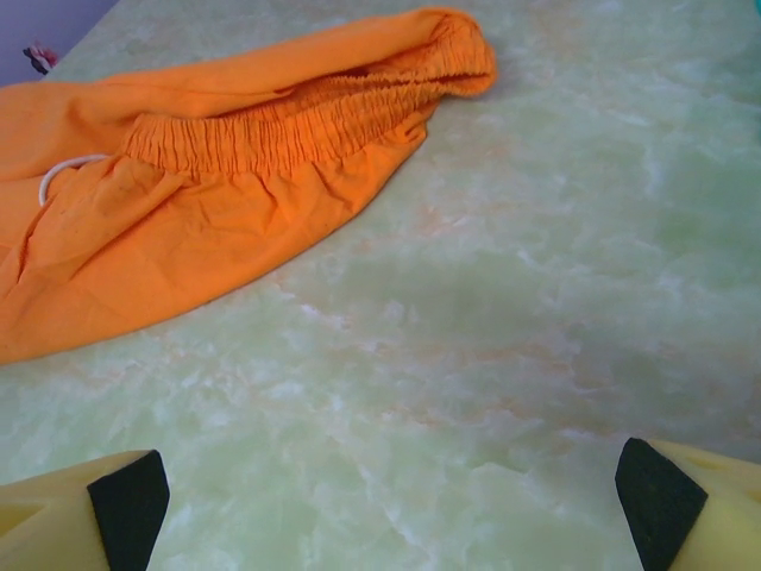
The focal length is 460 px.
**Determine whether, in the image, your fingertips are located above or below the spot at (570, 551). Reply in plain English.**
In the image, the fingertips are above the spot at (570, 551).

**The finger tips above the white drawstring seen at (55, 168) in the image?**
No.

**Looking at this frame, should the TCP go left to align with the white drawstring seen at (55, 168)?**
yes

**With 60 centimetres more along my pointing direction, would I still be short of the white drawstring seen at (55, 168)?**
no

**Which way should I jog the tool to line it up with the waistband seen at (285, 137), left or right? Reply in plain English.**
left

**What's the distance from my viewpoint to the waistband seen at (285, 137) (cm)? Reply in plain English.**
34.9 centimetres or so.

